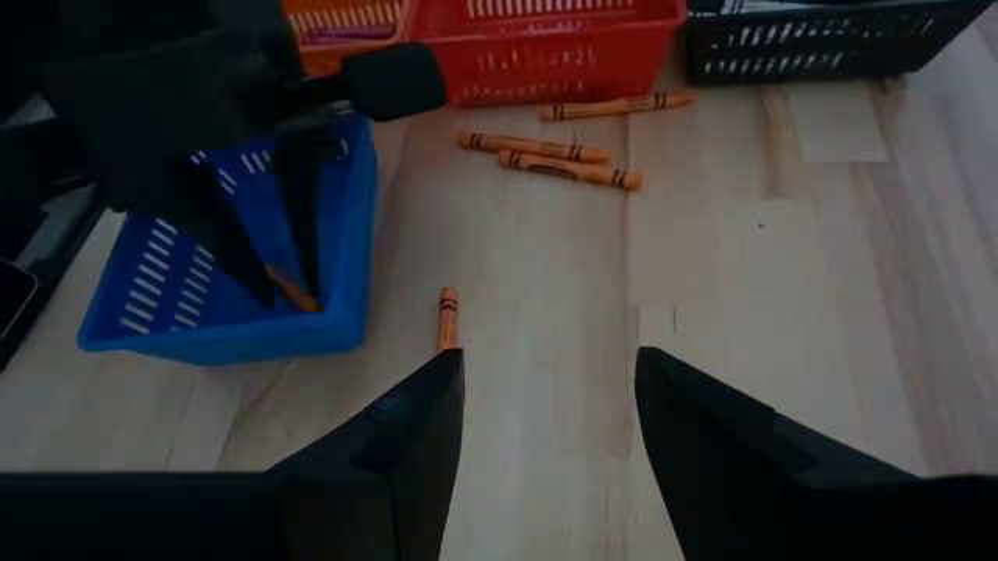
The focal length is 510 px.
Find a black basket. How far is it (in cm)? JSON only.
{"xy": [839, 41], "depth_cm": 26.7}
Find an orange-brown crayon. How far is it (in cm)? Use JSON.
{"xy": [626, 179], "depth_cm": 27.3}
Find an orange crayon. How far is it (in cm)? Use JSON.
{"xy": [490, 142], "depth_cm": 30.0}
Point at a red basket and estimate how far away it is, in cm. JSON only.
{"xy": [524, 52], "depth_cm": 28.1}
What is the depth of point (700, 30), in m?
0.268
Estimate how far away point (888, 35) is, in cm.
26.1
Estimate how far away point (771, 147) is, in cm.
27.8
